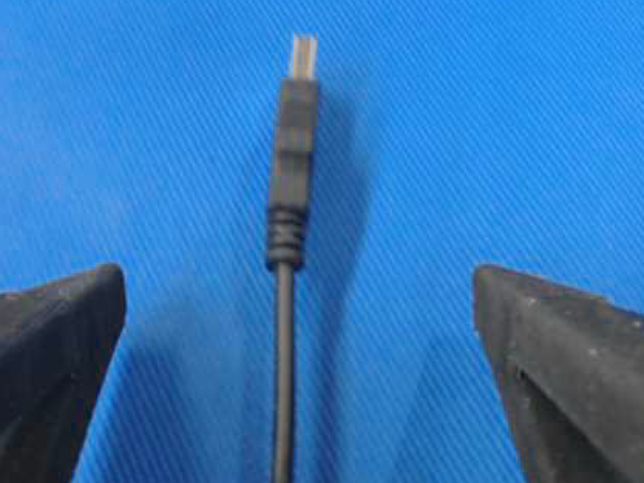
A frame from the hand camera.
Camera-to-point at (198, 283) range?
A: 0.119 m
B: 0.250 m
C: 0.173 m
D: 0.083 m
C
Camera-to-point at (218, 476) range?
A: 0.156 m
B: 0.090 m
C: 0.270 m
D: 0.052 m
A
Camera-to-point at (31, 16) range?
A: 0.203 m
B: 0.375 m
A
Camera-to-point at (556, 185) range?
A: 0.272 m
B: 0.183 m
B
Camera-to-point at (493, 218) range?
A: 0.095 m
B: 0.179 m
B
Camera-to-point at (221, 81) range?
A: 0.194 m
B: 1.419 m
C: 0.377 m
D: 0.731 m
A
